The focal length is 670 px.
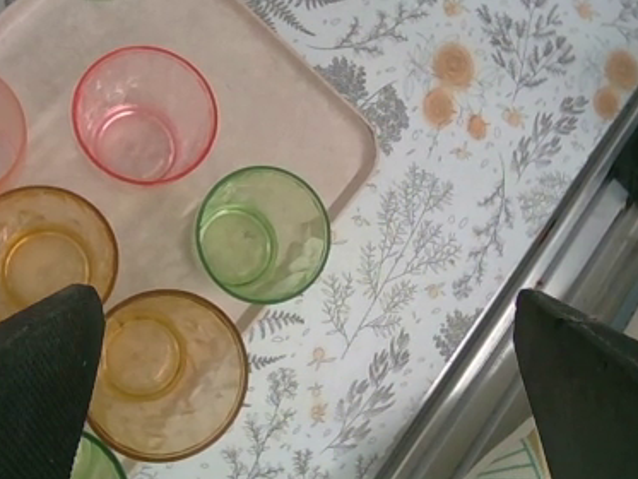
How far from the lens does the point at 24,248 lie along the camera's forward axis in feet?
1.425

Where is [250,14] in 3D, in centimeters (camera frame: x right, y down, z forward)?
(-5.2, -17.0, 49.9)

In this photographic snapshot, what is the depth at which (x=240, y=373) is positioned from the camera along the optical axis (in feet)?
1.126

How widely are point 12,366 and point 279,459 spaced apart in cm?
40.6

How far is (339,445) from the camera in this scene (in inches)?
19.72

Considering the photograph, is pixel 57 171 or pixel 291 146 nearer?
pixel 57 171

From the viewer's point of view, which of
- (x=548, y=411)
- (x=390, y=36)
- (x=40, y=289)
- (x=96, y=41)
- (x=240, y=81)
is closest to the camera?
(x=548, y=411)

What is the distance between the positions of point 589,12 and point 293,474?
48.6cm

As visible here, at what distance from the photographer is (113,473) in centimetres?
31.7

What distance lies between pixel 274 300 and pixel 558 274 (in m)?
0.294

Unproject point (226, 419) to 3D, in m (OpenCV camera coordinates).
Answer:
(-0.046, 0.090, 0.336)

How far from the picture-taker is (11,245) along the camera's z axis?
0.428 meters

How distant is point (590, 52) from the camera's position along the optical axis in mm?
618

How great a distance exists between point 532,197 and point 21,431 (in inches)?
20.87

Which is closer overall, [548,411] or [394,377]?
[548,411]

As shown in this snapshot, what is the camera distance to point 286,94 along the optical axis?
0.511 m

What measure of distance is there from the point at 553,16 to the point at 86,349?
0.583 metres

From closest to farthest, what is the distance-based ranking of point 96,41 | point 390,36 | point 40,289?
point 40,289
point 96,41
point 390,36

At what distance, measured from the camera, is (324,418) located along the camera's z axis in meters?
0.499

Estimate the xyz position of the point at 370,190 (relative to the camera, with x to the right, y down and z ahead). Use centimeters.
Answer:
(4.0, -3.9, 53.0)

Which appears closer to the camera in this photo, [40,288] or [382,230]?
[40,288]

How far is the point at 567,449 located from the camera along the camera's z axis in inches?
4.73

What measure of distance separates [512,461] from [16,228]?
0.349 metres
